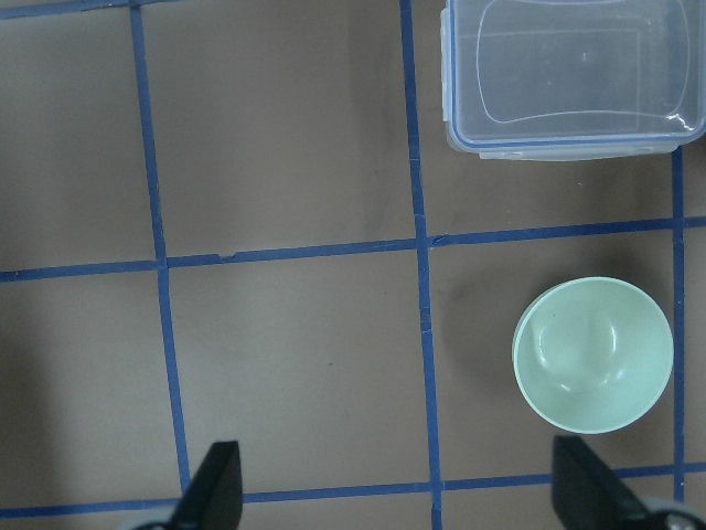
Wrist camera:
Compared with the jaws, is the green bowl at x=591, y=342 on the left or the right?
Right.
How far forward of the tool tip is the green bowl, along the tool axis?
0.318 m.
